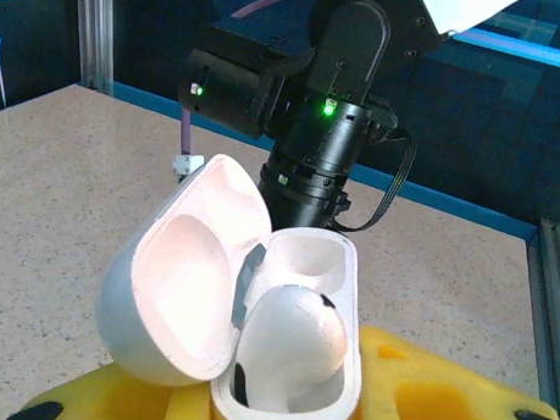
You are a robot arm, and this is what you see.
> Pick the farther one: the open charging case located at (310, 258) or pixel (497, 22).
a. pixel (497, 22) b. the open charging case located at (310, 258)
a
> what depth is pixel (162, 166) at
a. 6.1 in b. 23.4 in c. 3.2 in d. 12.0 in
b
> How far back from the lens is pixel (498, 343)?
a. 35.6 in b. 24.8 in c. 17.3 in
c
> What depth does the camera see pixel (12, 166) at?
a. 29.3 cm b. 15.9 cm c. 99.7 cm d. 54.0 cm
d
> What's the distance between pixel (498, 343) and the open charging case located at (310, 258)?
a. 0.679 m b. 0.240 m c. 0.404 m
c
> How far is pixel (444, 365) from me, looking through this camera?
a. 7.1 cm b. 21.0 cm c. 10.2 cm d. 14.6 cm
a
